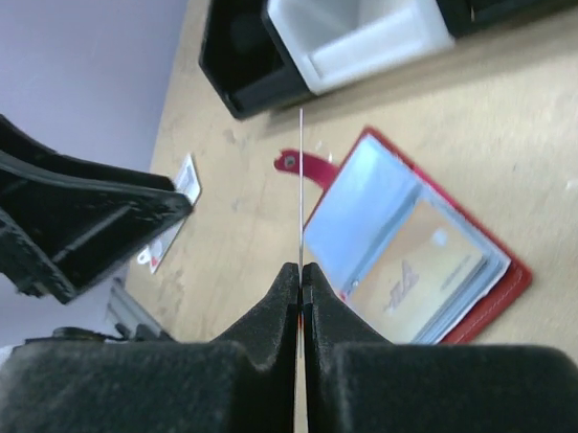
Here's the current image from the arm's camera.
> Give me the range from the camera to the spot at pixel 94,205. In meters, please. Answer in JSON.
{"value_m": 0.220}
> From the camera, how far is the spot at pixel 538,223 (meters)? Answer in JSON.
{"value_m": 0.196}
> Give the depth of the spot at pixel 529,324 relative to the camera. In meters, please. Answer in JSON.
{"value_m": 0.191}
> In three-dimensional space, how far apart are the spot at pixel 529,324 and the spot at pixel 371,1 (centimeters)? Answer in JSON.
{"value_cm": 26.5}
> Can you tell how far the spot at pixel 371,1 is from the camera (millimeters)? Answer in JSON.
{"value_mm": 326}
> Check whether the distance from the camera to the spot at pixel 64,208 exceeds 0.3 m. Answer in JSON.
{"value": false}
